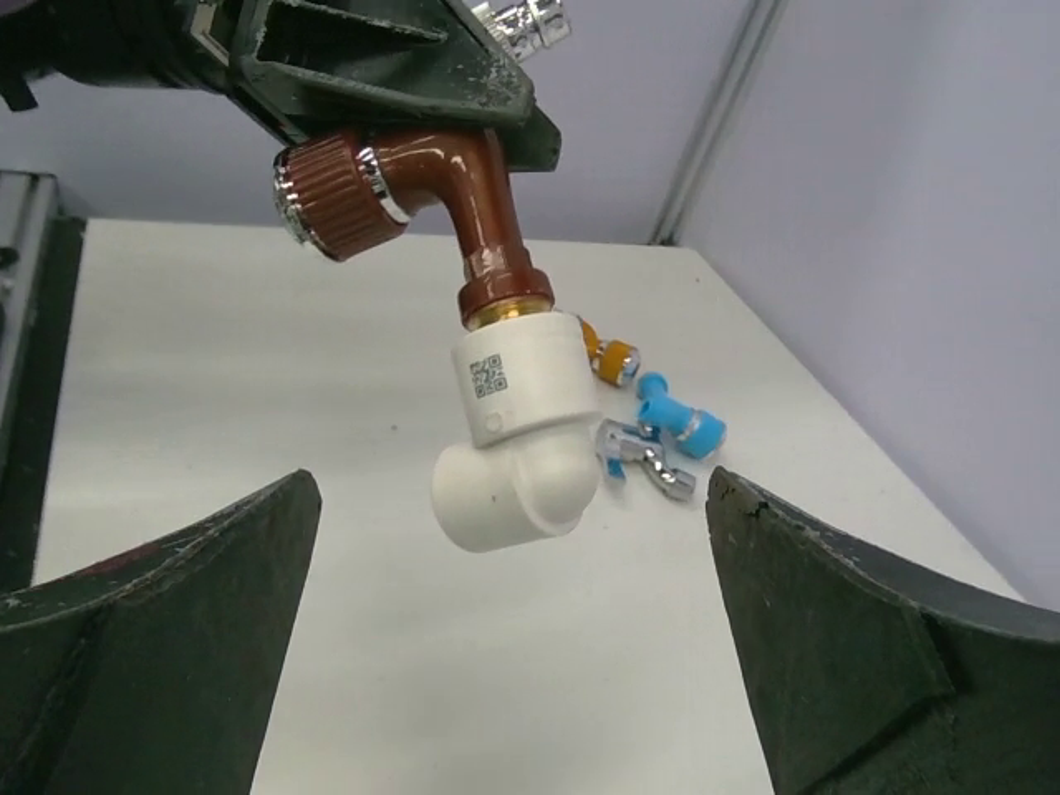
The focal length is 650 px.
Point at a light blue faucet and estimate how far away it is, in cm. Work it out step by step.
Pixel: (698, 431)
Edges: (637, 389), (716, 449)
Apparent span = sqrt((716 - 637)^2 + (449 - 389)^2) = 99 px
Real span ≈ 8.9 cm
Depth = focal length * real span / apparent span = 650 * 8.9 / 99 = 58.4 cm
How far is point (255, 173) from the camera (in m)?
0.68
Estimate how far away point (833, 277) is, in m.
0.70
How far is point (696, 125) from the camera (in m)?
0.84
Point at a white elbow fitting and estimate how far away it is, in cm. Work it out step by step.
Pixel: (514, 487)
Edges: (514, 543), (519, 316)
Apparent span = sqrt((519 - 514)^2 + (543 - 316)^2) = 227 px
Real span ≈ 6.0 cm
Depth = focal length * real span / apparent span = 650 * 6.0 / 227 = 17.2 cm
